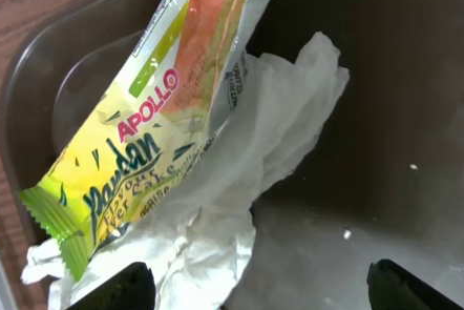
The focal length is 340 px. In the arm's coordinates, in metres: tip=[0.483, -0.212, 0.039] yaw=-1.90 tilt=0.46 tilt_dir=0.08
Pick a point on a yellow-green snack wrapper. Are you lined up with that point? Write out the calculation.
Yellow-green snack wrapper: at (136, 146)
Where the gripper would land: (275, 240)
Gap right in the picture: about -0.047 m
Gap up in the picture: about 0.037 m
Picture right, in the arm's axes = (cos(yaw), sin(yaw)) = (cos(-1.90), sin(-1.90)) = (-0.323, -0.946)
Picture up, in the arm's axes = (-sin(yaw), cos(yaw)) = (0.946, -0.323)
Move = gap right * picture right + gap up * picture up = -0.047 * (-0.323, -0.946) + 0.037 * (0.946, -0.323) = (0.050, 0.033) m
Target = tip + move = (0.483, -0.212) + (0.050, 0.033) = (0.533, -0.179) m
Distance to move = sqrt(0.050^2 + 0.033^2) = 0.060 m
Lined up (within 0.02 m)? 0.060 >= 0.02, so no
